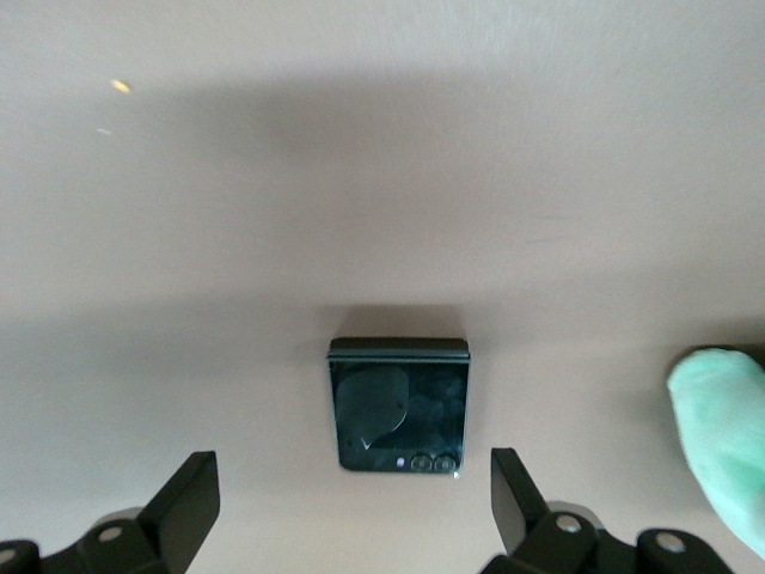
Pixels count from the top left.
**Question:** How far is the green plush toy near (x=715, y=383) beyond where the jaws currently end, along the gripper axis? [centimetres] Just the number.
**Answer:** 5.3

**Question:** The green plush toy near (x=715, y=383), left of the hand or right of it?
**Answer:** right

